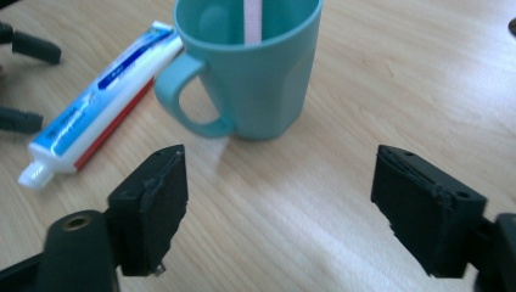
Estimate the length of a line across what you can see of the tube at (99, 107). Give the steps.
Physical size ≈ 3.9 cm
Endpoints: (83, 91), (117, 125)
Size in the image = √((117 - 83)² + (125 - 91)²) = 48 px
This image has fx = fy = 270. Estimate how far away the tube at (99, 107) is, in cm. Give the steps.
Distance = focal length · physical size / size in the image = 270 · 3.9 / 48 = 21.9 cm
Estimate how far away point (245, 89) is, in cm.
15.7
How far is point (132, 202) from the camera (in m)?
0.063
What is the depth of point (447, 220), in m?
0.064
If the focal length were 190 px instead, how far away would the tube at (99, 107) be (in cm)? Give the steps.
Distance = focal length · physical size / size in the image = 190 · 3.9 / 48 = 15.4 cm
